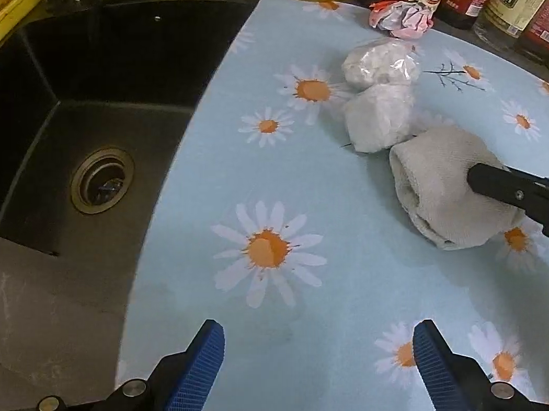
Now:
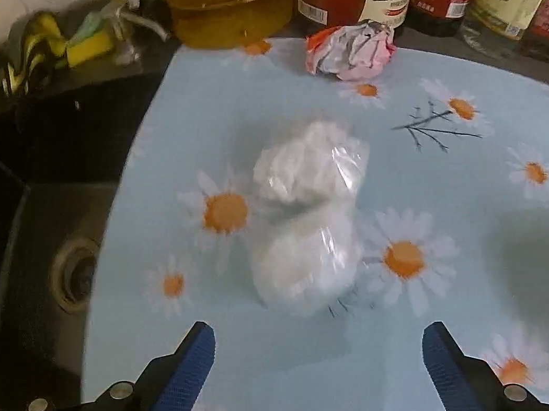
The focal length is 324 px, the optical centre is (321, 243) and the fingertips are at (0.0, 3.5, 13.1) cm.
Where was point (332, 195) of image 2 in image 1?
[400, 81]
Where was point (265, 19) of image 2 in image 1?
out of view
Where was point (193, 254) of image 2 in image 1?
[287, 110]
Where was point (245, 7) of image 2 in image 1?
out of view
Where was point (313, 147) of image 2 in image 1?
[392, 50]
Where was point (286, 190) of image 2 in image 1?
[369, 74]
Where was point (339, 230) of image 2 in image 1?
[409, 94]
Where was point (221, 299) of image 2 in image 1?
[311, 139]
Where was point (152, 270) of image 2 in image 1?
[250, 115]
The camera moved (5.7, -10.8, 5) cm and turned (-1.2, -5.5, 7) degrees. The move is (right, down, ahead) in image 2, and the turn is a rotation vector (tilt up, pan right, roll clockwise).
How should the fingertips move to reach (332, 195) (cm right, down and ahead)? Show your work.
In image 1: (400, 81)
Lens distortion: too large to triangulate
Depth ≈ 15.2 cm
Right of the camera = (x - centre x) * depth / focal length = (332 - 321) * 15.2 / 324 = 0.5 cm
Down from the camera = (y - centre y) * depth / focal length = (195 - 243) * 15.2 / 324 = -2.3 cm
From the fingertips = (right, down, depth) - fingertips = (0.5, -2.3, 15.2) - (0.0, 3.5, 13.1) = (0.5, -5.8, 2.1) cm
Between the fingers? no
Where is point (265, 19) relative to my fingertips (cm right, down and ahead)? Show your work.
In image 1: out of view, so can't triangulate
Depth ≈ 22.4 cm
Right of the camera ≈ -4.7 cm
Down from the camera ≈ -19.1 cm
From the fingertips = (right, down, depth) - fingertips = (-4.7, -19.1, 22.4) - (0.0, 3.5, 13.1) = (-4.7, -22.6, 9.3) cm
Between the fingers? no
